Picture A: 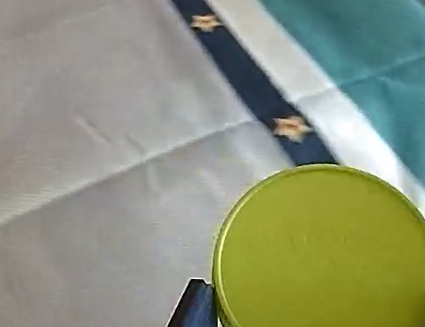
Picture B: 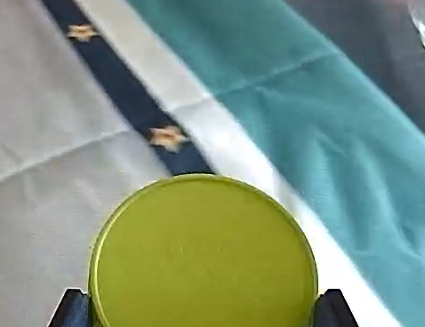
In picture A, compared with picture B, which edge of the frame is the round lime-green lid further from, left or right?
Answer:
left
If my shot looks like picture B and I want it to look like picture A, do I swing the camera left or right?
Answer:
left
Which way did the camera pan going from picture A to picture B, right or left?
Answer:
right
